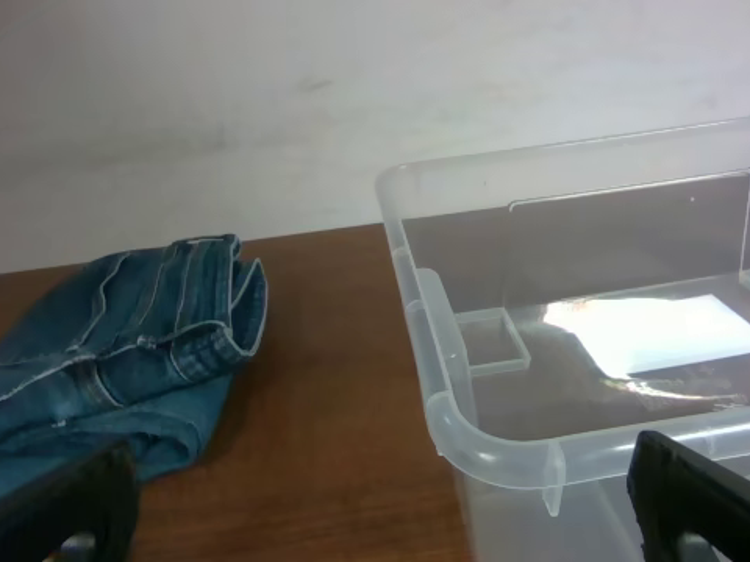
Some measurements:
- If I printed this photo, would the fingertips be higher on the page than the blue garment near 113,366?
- No.
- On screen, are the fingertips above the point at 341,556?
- Yes.
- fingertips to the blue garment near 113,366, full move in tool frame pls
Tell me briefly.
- Shift 171 mm left, 114 mm down and 189 mm forward.
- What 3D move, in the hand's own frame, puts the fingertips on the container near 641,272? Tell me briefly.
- Go 211 mm right, 106 mm down and 311 mm forward.
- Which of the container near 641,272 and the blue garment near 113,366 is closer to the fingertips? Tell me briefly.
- The answer is the blue garment.
